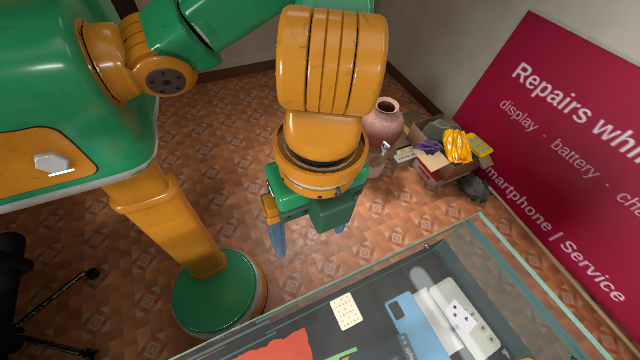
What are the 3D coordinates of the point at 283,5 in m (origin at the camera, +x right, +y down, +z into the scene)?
(-0.038, -0.181, 0.275)

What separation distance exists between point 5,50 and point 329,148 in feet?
0.979

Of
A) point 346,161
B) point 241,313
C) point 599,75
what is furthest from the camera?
point 599,75

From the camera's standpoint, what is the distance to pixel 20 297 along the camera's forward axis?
1257 mm

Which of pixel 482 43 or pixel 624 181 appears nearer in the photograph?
pixel 624 181

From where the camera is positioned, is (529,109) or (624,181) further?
(529,109)

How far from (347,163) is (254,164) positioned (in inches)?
66.56

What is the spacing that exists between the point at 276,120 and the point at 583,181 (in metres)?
1.891

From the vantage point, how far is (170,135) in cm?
191.6

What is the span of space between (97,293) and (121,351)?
1.041ft

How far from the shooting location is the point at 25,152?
0.934 feet

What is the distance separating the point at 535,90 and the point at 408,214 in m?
0.959

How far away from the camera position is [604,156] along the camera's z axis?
1.258m

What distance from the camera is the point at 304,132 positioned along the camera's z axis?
0.527 ft

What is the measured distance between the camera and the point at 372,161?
160.9 centimetres

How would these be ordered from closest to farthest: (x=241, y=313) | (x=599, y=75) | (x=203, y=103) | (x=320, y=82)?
(x=320, y=82) < (x=241, y=313) < (x=599, y=75) < (x=203, y=103)

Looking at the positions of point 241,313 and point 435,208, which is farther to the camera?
point 435,208

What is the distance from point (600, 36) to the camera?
3.890 ft

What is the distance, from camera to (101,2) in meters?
0.354

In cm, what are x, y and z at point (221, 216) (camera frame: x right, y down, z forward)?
(-58.2, 21.6, 156.7)

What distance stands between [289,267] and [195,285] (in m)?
0.462

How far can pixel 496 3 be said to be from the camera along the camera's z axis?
1526mm

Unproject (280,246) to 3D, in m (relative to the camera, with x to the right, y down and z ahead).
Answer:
(-0.044, 0.073, 0.292)
